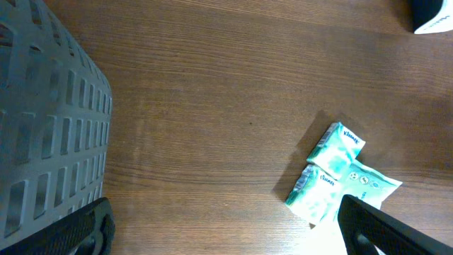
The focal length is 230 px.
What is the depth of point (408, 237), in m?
0.064
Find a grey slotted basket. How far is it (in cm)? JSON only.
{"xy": [55, 92], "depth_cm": 14.8}
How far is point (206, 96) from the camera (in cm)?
34.9
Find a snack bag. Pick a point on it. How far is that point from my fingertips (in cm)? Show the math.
Where the fingertips would meet: pixel (225, 209), depth ≈ 9.5 cm
Snack bag: pixel (335, 151), depth ≈ 34.4 cm
Forward = object depth - fingertip depth = 34.4 - 9.5 = 24.9 cm
Right of the fingertips ≈ 16.4 cm
Down from the fingertips ≈ 0.2 cm
Total distance = sqrt(forward^2 + right^2 + down^2) = sqrt(24.9^2 + 16.4^2 + 0.2^2) = 29.8 cm
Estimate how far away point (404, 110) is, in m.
0.399
